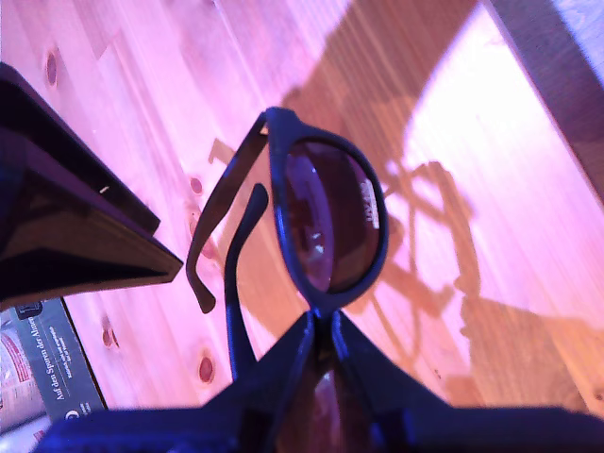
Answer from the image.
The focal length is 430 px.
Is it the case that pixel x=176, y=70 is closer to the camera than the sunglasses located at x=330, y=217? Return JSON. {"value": false}
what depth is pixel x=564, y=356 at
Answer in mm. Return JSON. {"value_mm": 196}
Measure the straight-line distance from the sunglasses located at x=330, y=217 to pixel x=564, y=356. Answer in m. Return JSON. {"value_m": 0.14}
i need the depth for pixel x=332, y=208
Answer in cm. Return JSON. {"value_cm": 15}
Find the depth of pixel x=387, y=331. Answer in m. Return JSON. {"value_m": 0.25}
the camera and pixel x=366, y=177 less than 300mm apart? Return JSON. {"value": true}
